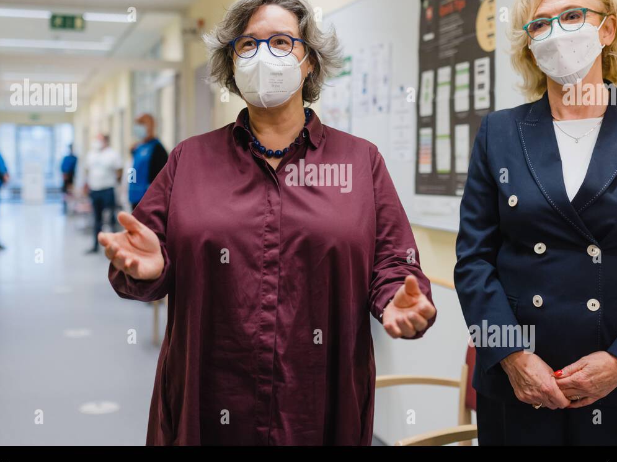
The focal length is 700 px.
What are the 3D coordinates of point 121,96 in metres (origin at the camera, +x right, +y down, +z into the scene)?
(-3.61, -2.60, 13.61)

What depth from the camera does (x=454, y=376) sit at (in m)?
2.92

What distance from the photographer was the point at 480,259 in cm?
158

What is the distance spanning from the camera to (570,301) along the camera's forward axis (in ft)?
4.85

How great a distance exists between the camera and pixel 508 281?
60.9 inches

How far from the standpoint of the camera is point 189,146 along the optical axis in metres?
1.47

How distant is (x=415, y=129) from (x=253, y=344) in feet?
6.56

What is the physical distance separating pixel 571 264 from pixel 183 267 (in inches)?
31.4

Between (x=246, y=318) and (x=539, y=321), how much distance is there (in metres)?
0.63

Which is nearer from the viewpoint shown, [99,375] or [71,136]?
[99,375]

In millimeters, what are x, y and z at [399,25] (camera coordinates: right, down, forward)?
(430, -970, 3285)

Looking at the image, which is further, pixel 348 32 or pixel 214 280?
pixel 348 32

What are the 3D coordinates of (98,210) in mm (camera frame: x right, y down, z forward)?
(-2868, -286, 9679)

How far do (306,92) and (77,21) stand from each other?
6.87 m

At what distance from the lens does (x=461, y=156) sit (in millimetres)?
2820

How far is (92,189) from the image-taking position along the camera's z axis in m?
9.68

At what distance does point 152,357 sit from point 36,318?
1.64 m

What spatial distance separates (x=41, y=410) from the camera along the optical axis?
12.4 feet

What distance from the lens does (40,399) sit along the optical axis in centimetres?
401

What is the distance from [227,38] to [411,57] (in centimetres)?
183

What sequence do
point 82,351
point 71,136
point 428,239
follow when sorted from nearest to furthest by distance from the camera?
point 428,239 < point 82,351 < point 71,136

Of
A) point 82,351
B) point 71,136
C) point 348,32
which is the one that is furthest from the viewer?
point 71,136

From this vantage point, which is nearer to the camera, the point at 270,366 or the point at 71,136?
the point at 270,366
